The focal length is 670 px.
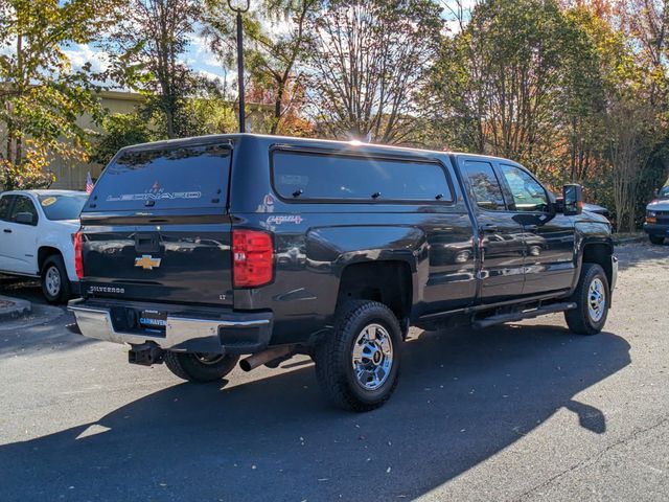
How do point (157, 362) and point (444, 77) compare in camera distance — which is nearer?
point (157, 362)

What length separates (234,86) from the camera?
2155cm

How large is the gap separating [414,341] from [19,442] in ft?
14.3

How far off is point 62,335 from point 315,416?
4.34 meters

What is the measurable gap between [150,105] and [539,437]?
1776cm

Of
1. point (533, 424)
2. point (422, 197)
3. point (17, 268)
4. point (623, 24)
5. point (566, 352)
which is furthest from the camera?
point (623, 24)

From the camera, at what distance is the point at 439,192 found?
19.6 feet

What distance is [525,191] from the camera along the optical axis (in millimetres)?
7066

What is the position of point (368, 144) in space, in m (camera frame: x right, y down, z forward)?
(0.28, -0.87, 5.47)

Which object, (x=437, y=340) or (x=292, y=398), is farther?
(x=437, y=340)

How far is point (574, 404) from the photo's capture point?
5117 millimetres

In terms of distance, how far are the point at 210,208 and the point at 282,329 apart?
962mm

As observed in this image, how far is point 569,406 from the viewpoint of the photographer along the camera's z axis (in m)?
5.07

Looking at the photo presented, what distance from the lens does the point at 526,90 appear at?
768 inches

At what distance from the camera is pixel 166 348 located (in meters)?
4.61

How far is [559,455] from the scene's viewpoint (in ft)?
13.6

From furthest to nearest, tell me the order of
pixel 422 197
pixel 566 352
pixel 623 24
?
pixel 623 24, pixel 566 352, pixel 422 197

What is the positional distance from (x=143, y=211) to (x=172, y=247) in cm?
46

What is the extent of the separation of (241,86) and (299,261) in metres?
11.9

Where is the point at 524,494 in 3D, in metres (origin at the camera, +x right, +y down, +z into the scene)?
(1.03, 1.32, 3.63)

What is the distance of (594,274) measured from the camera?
7691 millimetres

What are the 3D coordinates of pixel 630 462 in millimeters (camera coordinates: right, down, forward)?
(1783, 1273, 4016)

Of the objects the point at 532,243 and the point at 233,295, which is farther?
the point at 532,243
